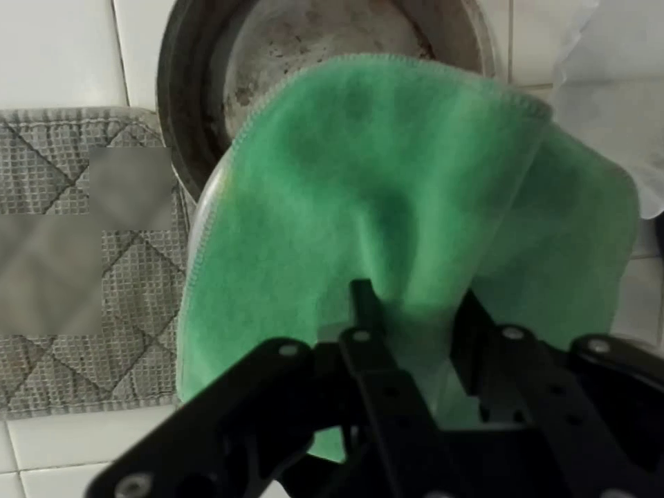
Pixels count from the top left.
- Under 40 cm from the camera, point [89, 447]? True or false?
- True
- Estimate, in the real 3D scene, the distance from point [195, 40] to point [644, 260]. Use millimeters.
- About 305 mm
